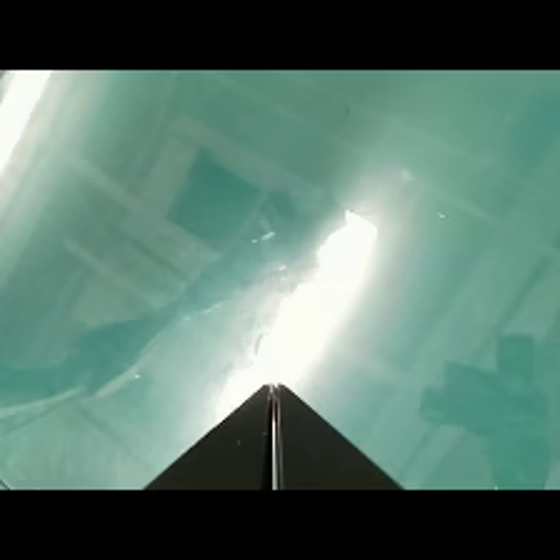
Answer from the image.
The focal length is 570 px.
How far away from the viewer does pixel 493,236 sit? In m, please. A rough figure will do. Just the number.
0.34
What depth would a depth sensor at the camera report for pixel 388,218? In m, please. A rough figure will do. Just the number.
0.36
If you measured from the camera, would pixel 508,468 or pixel 191,208 be closer?
pixel 508,468
Not the pixel distance, the real one: how far is pixel 226,88 from pixel 388,218? In m, please. A rough figure will do. Just the number.
0.15
How far does the camera sit from pixel 268,106? In m, please. A rough figure will do. Just the number.
0.39
